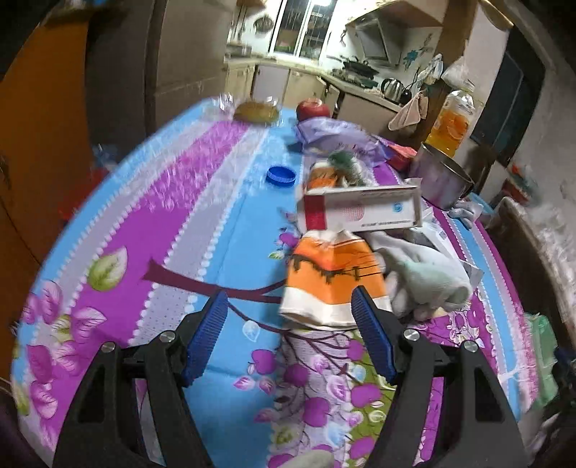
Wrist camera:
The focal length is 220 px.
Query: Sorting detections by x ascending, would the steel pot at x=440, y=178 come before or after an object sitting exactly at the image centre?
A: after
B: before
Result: A
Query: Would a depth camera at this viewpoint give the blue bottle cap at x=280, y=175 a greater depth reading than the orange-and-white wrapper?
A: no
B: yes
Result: B
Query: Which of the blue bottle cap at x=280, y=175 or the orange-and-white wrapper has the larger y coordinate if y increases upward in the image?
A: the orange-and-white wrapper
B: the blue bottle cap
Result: B
